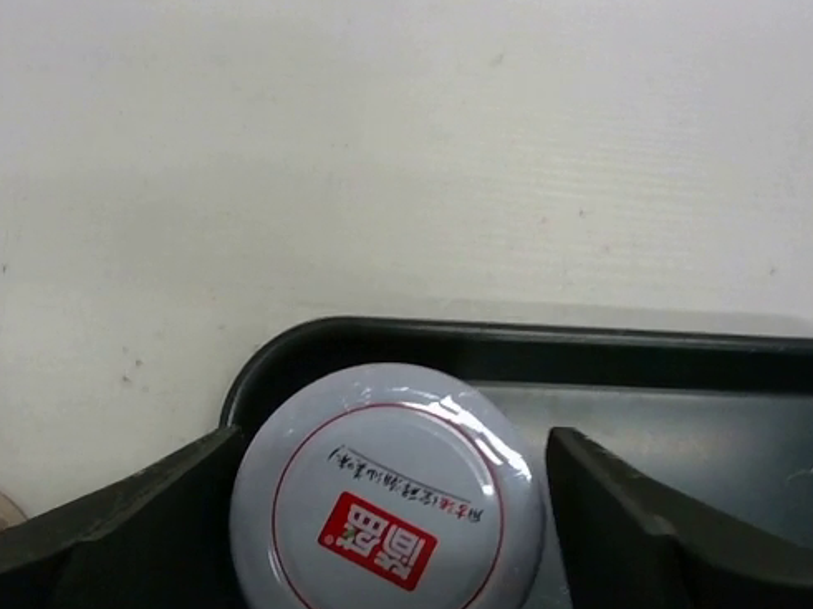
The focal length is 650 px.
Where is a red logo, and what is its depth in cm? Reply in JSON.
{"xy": [389, 520], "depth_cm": 12.5}
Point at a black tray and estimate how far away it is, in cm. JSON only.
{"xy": [726, 445], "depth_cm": 23.0}
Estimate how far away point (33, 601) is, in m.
0.072
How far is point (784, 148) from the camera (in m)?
0.256
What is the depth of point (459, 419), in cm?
12.9
